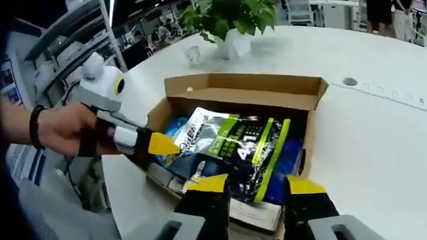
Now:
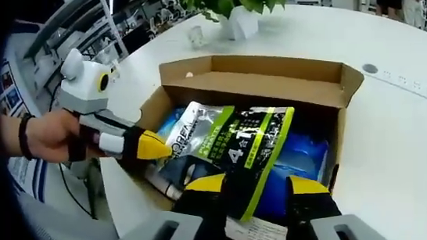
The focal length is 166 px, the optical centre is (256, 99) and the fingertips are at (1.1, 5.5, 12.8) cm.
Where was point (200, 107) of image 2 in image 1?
[206, 113]
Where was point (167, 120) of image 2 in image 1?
[170, 127]
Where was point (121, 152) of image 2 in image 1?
[134, 145]
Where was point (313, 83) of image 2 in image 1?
[296, 95]
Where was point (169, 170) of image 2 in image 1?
[177, 166]
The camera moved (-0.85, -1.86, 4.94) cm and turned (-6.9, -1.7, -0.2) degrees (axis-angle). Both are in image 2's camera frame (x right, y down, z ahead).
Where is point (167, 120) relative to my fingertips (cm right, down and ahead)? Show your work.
Match in image 1: (170, 127)
Lens distortion: too large to triangulate
Depth ≈ 27.7 cm
Right of the camera ≈ -16.5 cm
Down from the camera ≈ 4.0 cm
From the fingertips = (right, down, depth) − fingertips = (-16.5, 4.0, 27.7) − (1.1, 5.5, 12.8) = (-17.6, -1.5, 14.9) cm
Would closing now pinch that exact spot? no
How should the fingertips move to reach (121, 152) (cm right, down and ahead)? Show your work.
Match in image 1: (134, 145)
Lens distortion: too large to triangulate
Depth ≈ 13.6 cm
Right of the camera ≈ -15.4 cm
Down from the camera ≈ 6.0 cm
From the fingertips = (right, down, depth) − fingertips = (-15.4, 6.0, 13.6) − (1.1, 5.5, 12.8) = (-16.5, 0.5, 0.8) cm
Would closing now pinch that exact spot? no
